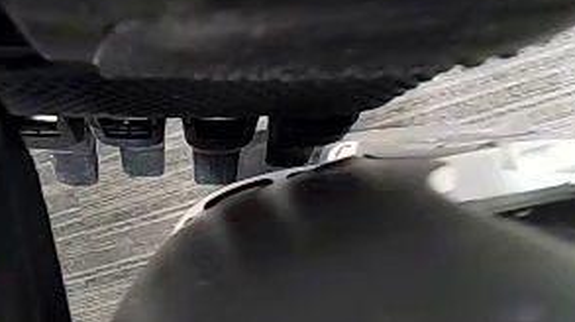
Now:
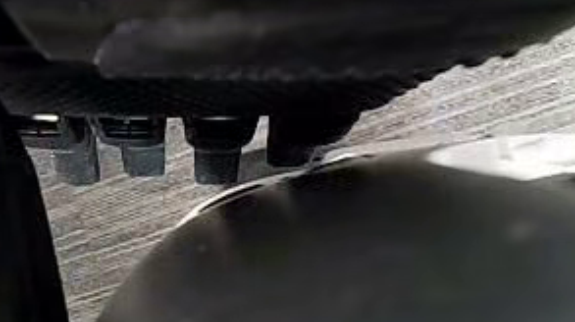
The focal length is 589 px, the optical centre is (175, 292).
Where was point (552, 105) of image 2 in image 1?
[553, 95]
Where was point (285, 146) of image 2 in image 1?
on the gripper
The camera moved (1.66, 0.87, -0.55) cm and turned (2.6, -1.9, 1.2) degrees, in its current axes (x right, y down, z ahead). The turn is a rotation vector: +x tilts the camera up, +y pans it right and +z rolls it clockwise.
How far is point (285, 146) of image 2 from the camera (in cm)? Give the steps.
Match in image 1: it moves with the camera, so can't triangulate
Depth by eye ~ 12.0 cm
